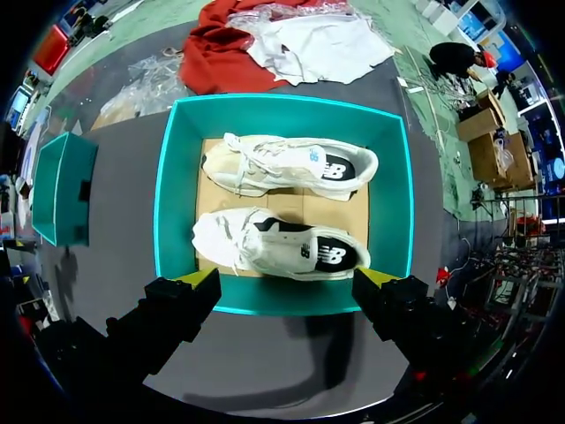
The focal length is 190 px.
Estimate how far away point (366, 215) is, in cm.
36.5
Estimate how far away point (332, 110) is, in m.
0.253
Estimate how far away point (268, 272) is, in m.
0.255
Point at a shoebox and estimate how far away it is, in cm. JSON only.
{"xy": [377, 214], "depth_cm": 33.3}
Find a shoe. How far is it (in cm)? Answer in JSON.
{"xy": [250, 238], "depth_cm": 26.4}
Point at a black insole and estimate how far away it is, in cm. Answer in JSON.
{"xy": [338, 256], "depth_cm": 25.7}
